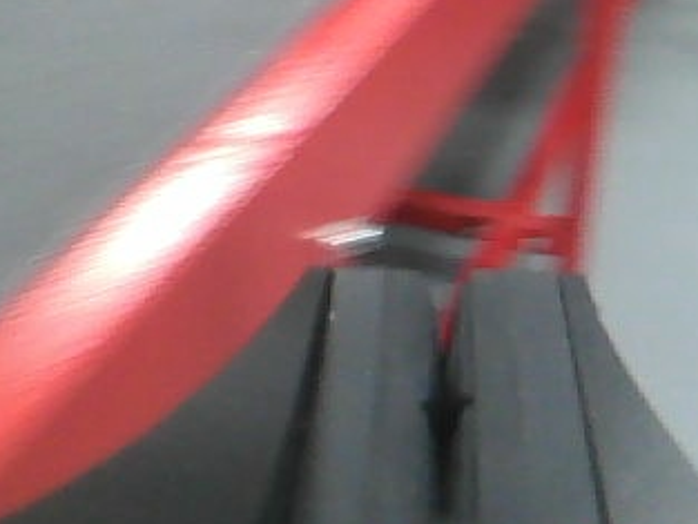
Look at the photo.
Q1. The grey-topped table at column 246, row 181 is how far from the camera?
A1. The depth is 34.5 centimetres.

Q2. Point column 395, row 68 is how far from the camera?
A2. The depth is 45.4 centimetres.

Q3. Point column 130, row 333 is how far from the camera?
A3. The depth is 29.0 centimetres.

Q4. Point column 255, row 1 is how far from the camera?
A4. The depth is 46.7 centimetres.

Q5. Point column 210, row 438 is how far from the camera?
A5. The depth is 9.0 centimetres.

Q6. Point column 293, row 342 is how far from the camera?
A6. The depth is 10.7 centimetres.

